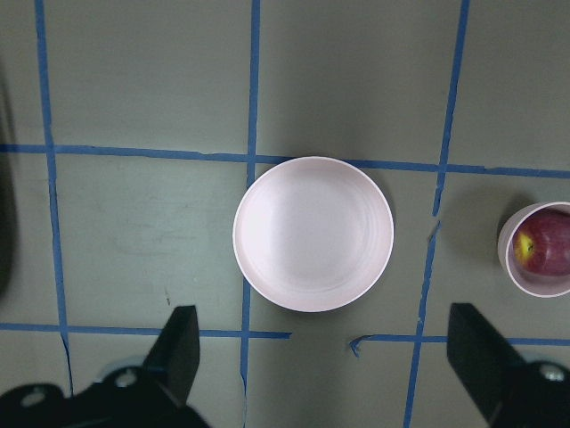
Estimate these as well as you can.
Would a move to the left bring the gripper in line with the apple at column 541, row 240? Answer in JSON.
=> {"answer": false}
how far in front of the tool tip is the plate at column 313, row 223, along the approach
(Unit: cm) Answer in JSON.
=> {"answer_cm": 36.9}
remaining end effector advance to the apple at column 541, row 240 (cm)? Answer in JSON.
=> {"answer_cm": 33.5}
